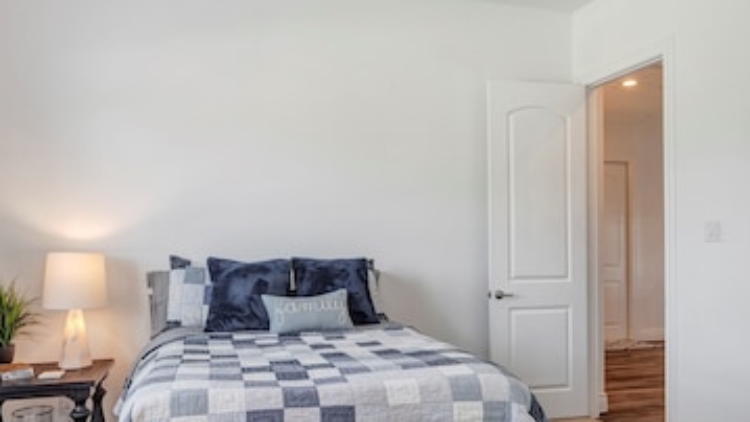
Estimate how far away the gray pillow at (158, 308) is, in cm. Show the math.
Endpoints: (157, 270), (157, 335)
Physical span: about 35.1 cm
Span in the image = 335 - 270 = 65 px
Focal length: about 600 px
Distance from the camera = focal length * physical span / span in the image = 600 * 35.1 / 65 = 324.0 cm
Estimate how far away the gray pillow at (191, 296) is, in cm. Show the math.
Endpoints: (188, 266), (188, 326)
Physical span: about 31.5 cm
Span in the image = 326 - 266 = 60 px
Distance from the camera = focal length * physical span / span in the image = 600 * 31.5 / 60 = 315.0 cm
